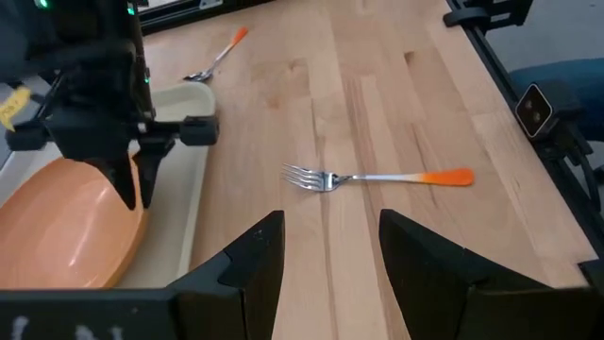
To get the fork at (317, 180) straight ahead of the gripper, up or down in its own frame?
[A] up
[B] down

[B] down

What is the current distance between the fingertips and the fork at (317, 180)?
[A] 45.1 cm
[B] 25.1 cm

[B] 25.1 cm

